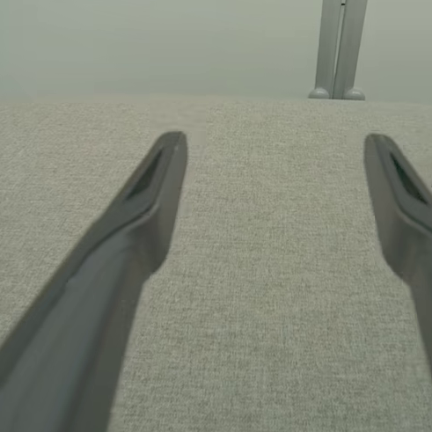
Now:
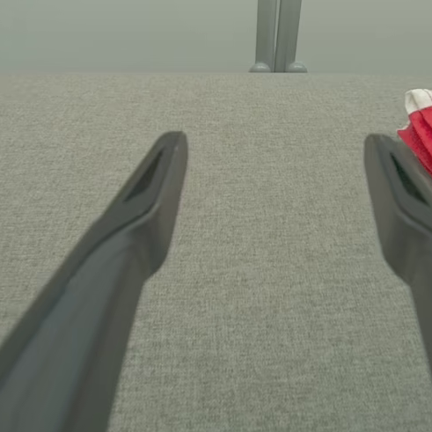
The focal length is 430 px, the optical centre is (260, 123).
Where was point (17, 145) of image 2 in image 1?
[110, 155]
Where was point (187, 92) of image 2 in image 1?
[256, 115]
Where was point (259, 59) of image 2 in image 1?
[318, 84]
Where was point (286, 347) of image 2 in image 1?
[344, 347]
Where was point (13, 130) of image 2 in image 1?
[106, 142]
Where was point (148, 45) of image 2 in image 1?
[215, 67]
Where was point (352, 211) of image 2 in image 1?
hidden
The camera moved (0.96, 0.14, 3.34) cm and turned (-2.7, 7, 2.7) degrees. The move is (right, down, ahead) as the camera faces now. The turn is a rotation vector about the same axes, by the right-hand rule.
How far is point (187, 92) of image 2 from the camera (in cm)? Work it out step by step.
Same point in image 1: (256, 115)
Lens distortion: small
Without the rotation = (256, 115) rotated by (2.7, -7, -2.7) degrees = (202, 96)
Disparity in x = 202 − 187 = 15 px
Pixels from centre = 202 − 260 = -58 px
Depth = (focal length × move right − pixels from centre × move ahead) ÷ disparity = (430 × 0.96 − (-58) × 3.34) ÷ 15 = (412.8 − (-193.72)) ÷ 15 = 606.52 ÷ 15 = 40.4 cm
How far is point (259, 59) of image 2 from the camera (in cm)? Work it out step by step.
Same point in image 1: (318, 84)
Lens distortion: small
Without the rotation = (318, 84) rotated by (2.7, -7, -2.7) degrees = (263, 62)
Disparity in x = 263 − 259 = 4 px, too small to triangulate
Depth by eye ≈ 78.2 cm
